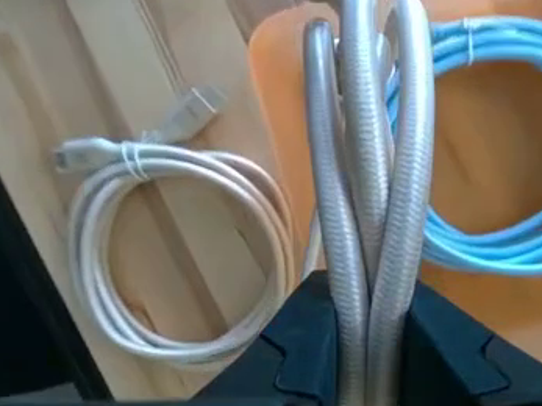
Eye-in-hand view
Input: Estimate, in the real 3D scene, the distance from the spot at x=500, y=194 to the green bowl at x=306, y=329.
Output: Not in view.
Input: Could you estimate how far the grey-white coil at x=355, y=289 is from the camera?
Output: Around 8.5 cm.
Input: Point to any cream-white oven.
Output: Not in this picture.
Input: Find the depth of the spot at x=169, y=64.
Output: Around 31.3 cm.
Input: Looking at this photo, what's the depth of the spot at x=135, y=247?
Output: Around 33.2 cm.
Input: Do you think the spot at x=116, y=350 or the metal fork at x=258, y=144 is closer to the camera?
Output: No metal fork in this image.
